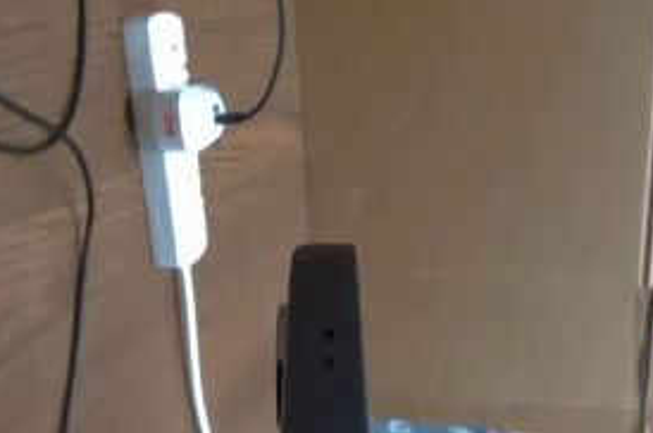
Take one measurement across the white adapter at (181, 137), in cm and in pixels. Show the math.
True span ≈ 20.8 cm
Edge pixels: (165, 12), (197, 259)
Span in the image = √((197 - 165)² + (259 - 12)²) = 249 px
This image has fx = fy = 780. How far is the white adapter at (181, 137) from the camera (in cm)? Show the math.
Depth = focal length · true span / span in the image = 780 · 20.8 / 249 = 65.2 cm
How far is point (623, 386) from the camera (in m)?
1.003
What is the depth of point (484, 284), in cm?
101.3
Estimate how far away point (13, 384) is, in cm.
49.3
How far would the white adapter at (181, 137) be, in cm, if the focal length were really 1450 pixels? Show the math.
Depth = focal length · true span / span in the image = 1450 · 20.8 / 249 = 121.1 cm
